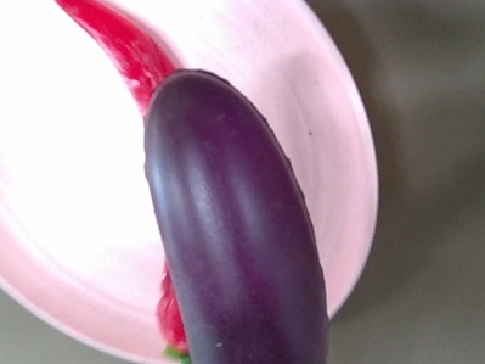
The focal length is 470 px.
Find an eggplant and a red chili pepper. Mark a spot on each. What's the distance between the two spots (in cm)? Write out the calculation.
Eggplant: at (235, 227), depth ≈ 11.3 cm
Red chili pepper: at (144, 65), depth ≈ 18.7 cm
Gap in the image plane ≈ 7.8 cm
Depth gap = 18.7 - 11.3 = 7.4 cm
Straight-line distance = √(gap in the image plane² + depth gap²) = √(7.8² + 7.4²) = 10.8 cm
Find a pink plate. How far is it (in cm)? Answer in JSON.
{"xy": [22, 123], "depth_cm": 21.2}
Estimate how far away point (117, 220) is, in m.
0.227
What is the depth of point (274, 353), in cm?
12.7
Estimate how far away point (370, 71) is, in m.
0.174
